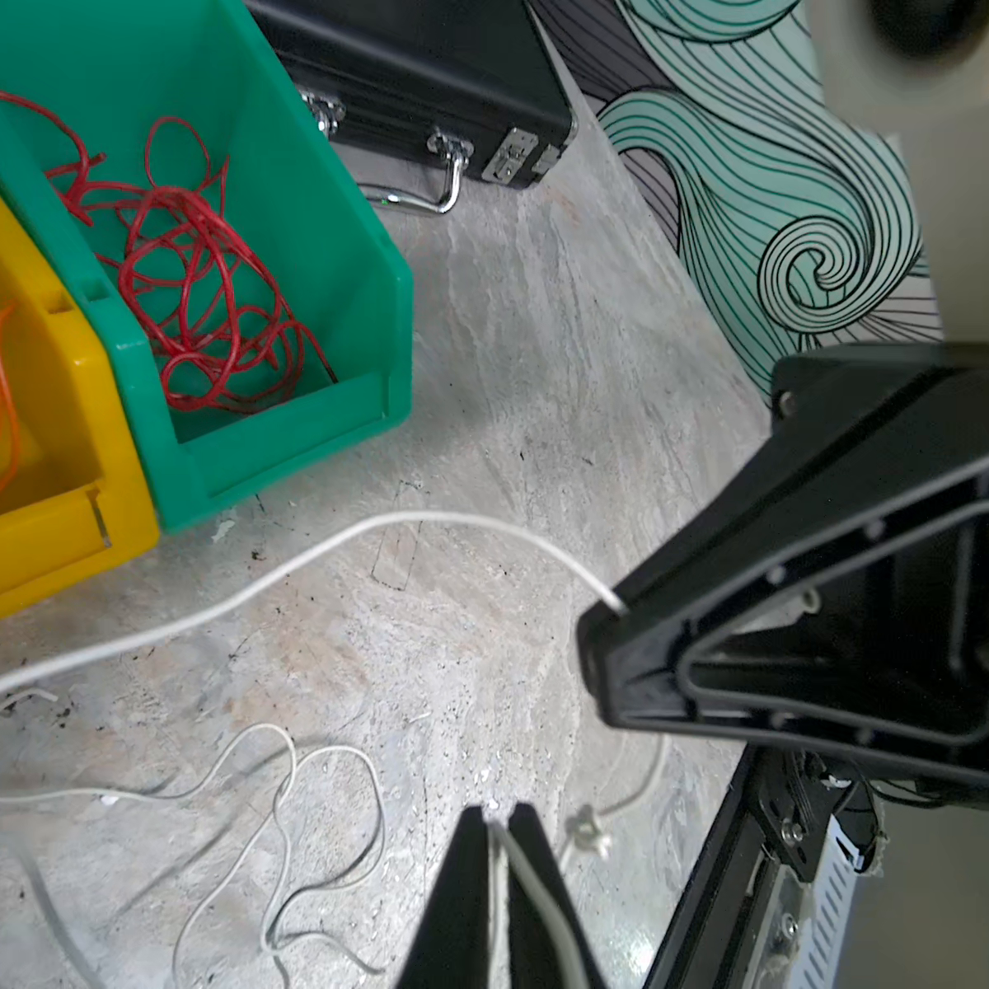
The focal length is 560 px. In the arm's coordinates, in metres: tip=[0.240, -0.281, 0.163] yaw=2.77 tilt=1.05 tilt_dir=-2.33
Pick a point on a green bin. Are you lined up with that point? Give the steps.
Green bin: at (119, 63)
Where the gripper would land if it went straight down: (267, 819)
Offset right in the image ≈ -0.114 m
Offset up in the image ≈ 0.254 m
Image right, in the arm's axes = (cos(yaw), sin(yaw)) = (cos(2.77), sin(2.77)) = (-0.932, 0.363)
Image up, in the arm's axes = (-sin(yaw), cos(yaw)) = (-0.363, -0.932)
Move = offset right × image right + offset up × image up = -0.114 × (-0.932, 0.363) + 0.254 × (-0.363, -0.932) = (0.014, -0.278) m
New position = tip + move = (0.240, -0.281) + (0.014, -0.278) = (0.254, -0.559) m
Distance to move = √(0.014² + (-0.278)²) = 0.278 m
Lined up (within 0.02 m)? 0.278 ≥ 0.02, so no
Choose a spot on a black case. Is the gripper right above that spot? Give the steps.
Black case: at (422, 67)
Where the gripper would land if it went straight down: (267, 819)
Offset right in the image ≈ 0.007 m
Offset up in the image ≈ 0.357 m
Image right, in the arm's axes = (cos(yaw), sin(yaw)) = (cos(2.77), sin(2.77)) = (-0.932, 0.363)
Image up, in the arm's axes = (-sin(yaw), cos(yaw)) = (-0.363, -0.932)
Move = offset right × image right + offset up × image up = 0.007 × (-0.932, 0.363) + 0.357 × (-0.363, -0.932) = (-0.136, -0.330) m
New position = tip + move = (0.240, -0.281) + (-0.136, -0.330) = (0.104, -0.611) m
Distance to move = √((-0.136)² + (-0.330)²) = 0.357 m
Lined up (within 0.02 m)? 0.357 ≥ 0.02, so no
